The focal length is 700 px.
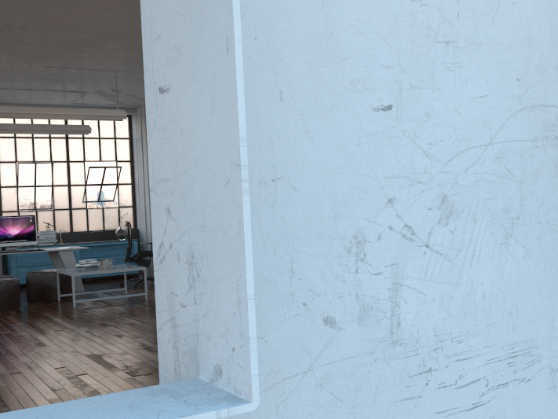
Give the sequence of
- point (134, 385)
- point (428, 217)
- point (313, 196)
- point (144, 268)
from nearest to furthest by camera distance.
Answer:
point (313, 196), point (428, 217), point (134, 385), point (144, 268)

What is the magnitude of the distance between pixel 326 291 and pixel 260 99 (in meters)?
0.39

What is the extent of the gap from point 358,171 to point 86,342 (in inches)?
222

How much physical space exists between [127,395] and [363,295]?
585mm

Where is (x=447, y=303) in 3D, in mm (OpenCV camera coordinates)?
(370, 207, 1511)

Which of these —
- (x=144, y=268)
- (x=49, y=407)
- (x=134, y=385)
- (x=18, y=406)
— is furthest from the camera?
(x=144, y=268)

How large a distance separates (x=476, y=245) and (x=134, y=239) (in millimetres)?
12172

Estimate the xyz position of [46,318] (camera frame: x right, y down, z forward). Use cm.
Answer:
(-271, 128, 826)

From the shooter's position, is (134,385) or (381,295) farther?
(134,385)

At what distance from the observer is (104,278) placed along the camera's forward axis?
1339 cm

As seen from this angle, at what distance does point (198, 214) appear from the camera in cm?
101

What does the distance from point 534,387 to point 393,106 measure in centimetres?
76

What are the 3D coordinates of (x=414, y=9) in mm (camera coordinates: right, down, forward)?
(292, -430, 1486)

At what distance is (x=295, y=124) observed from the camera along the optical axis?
1.33 meters

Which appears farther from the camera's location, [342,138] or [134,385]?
[134,385]

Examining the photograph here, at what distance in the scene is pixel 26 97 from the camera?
475 inches

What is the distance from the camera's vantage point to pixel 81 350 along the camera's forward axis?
6.15 meters

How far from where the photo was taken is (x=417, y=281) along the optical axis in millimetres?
1472

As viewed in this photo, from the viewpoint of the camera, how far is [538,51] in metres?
1.67

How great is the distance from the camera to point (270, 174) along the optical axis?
51.4 inches

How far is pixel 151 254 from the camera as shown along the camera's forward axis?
37.8ft

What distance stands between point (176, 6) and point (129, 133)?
1328 centimetres
